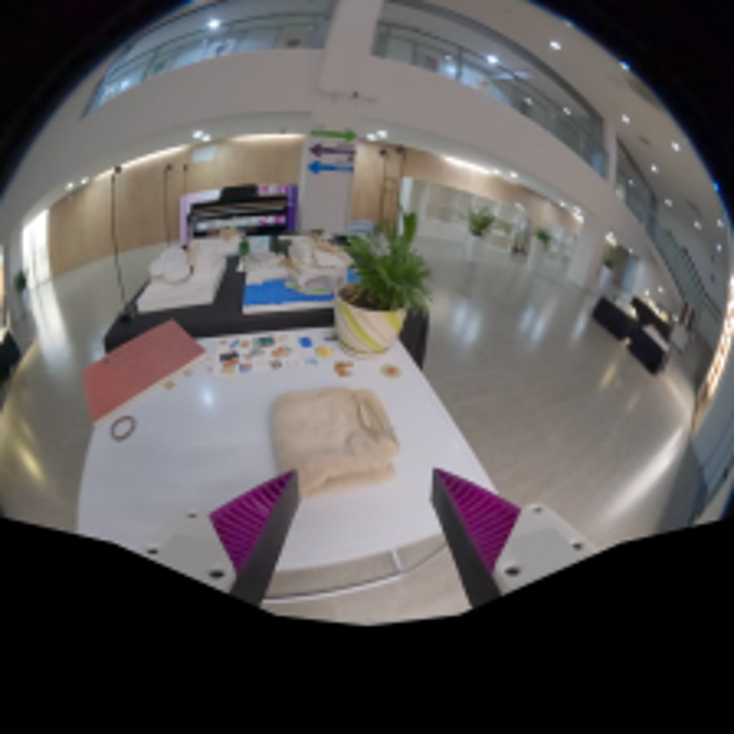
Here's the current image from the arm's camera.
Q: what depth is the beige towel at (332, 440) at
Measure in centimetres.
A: 47.3 cm
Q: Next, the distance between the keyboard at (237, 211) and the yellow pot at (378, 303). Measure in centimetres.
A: 341.8 cm
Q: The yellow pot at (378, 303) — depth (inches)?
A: 27.4 in
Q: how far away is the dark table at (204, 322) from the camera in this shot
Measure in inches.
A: 32.2 in
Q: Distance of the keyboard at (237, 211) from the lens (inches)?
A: 119.1 in
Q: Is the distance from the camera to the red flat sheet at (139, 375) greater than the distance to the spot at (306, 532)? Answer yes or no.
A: yes
